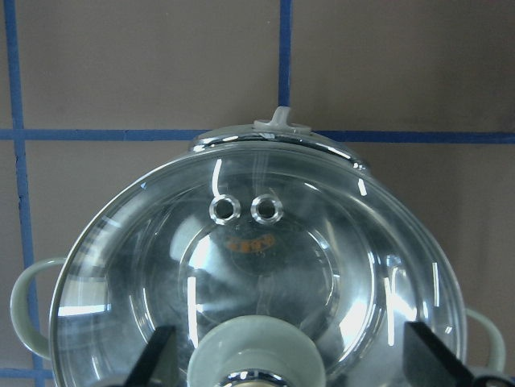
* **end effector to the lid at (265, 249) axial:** 9 cm
